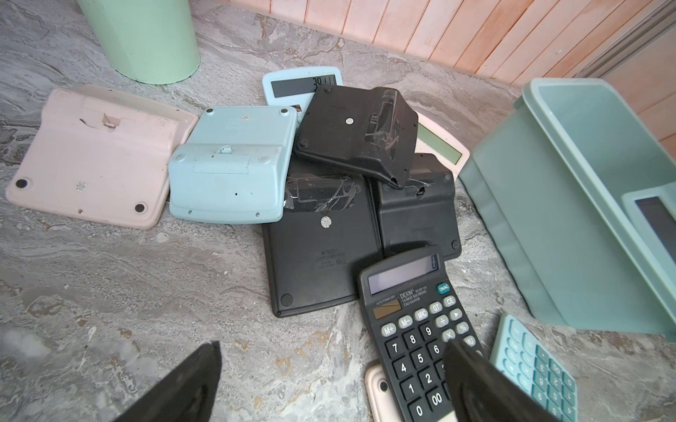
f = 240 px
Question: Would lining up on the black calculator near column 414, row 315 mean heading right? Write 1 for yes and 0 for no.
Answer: 1

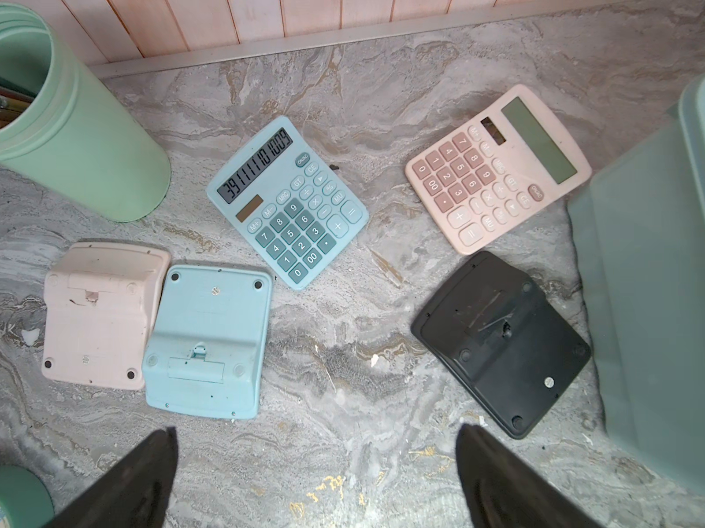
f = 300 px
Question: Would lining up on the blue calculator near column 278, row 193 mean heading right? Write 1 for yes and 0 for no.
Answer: 0

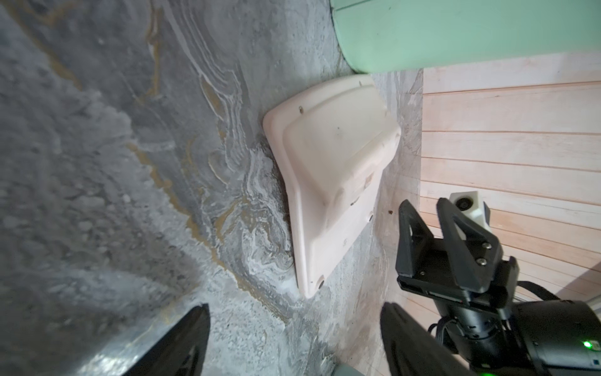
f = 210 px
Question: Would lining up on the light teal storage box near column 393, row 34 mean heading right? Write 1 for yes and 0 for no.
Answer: 1

